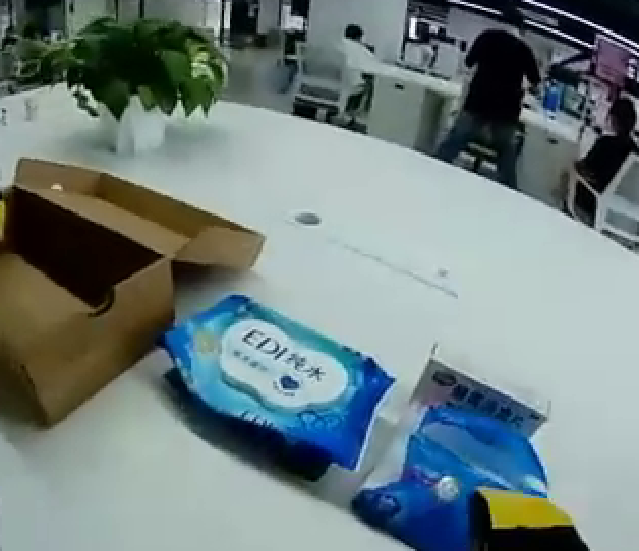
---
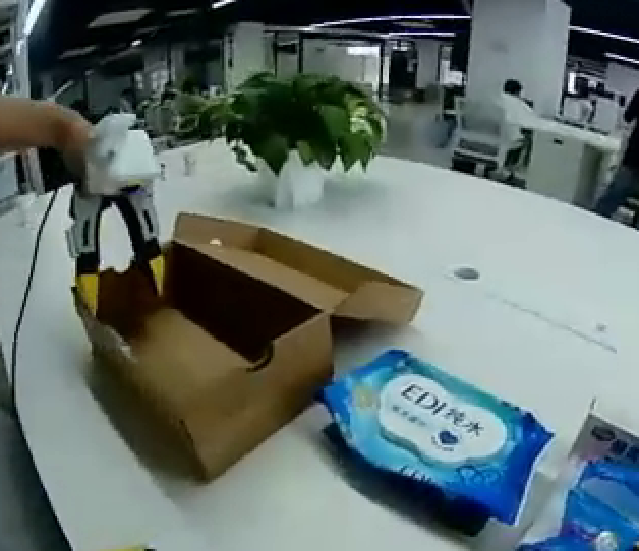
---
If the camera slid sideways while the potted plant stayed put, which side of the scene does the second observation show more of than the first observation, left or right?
left
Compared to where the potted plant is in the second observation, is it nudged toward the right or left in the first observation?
left
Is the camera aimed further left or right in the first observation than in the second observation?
right
